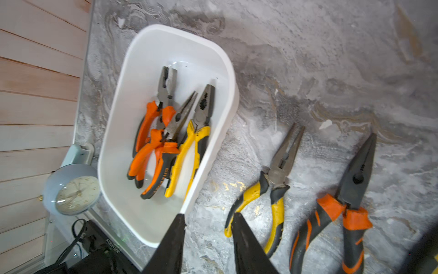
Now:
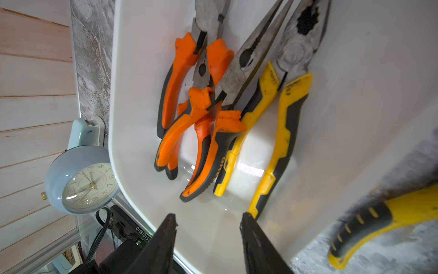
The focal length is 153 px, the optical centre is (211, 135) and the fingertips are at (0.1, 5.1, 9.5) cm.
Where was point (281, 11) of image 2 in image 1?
[192, 99]
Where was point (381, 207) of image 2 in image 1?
[241, 194]
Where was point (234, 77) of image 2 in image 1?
[172, 125]
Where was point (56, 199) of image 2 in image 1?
[50, 202]
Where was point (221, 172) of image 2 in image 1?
[169, 180]
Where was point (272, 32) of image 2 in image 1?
[188, 107]
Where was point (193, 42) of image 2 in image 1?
[156, 105]
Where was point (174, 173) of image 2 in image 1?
[141, 183]
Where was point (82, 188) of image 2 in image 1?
[70, 194]
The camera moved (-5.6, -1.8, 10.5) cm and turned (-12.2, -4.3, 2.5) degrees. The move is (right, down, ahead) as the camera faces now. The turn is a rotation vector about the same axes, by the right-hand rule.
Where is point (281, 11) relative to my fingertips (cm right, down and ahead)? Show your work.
Match in image 1: (192, 99)
Lens distortion: small
With the camera's turn undone = (192, 99) rotated by (12.2, 4.3, -2.5) degrees = (200, 63)
Parallax in x = 200 - 281 = -81 px
Pixels from centre = 200 - 211 = -11 px
Depth = (focal length × move right - pixels from centre × move ahead) / parallax = (153 × (-5.6) - (-11) × 10.5) / (-81) = (-856.8 - (-115.5)) / (-81) = -741.3 / (-81) = 9.2 cm
Right of the camera ≈ 4.3 cm
Down from the camera ≈ -6.9 cm
Offset = (right, down, depth) - fingertips = (4.3, -6.9, 9.2) - (0.1, 5.1, 9.5) = (4.2, -12.0, -0.3) cm
Between the fingers? no
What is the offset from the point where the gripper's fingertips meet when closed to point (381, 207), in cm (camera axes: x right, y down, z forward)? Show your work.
Match in image 1: (241, 194)
Lens distortion: small
With the camera's turn undone = (241, 194) rotated by (12.2, 4.3, -2.5) degrees = (253, 158)
Parallax in x = 253 - 381 = -128 px
Pixels from centre = 253 - 211 = 42 px
Depth = (focal length × move right - pixels from centre × move ahead) / parallax = (153 × (-5.6) - 42 × 10.5) / (-128) = (-856.8 - 441) / (-128) = -1297.8 / (-128) = 10.1 cm
Right of the camera ≈ 11.3 cm
Down from the camera ≈ 4.5 cm
Offset = (right, down, depth) - fingertips = (11.3, 4.5, 10.1) - (0.1, 5.1, 9.5) = (11.2, -0.6, 0.6) cm
Between the fingers? no
